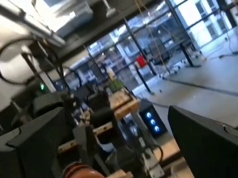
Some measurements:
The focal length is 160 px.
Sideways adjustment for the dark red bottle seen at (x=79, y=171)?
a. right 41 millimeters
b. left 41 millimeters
b
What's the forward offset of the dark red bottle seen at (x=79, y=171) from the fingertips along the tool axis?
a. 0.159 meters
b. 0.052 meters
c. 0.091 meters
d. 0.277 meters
b
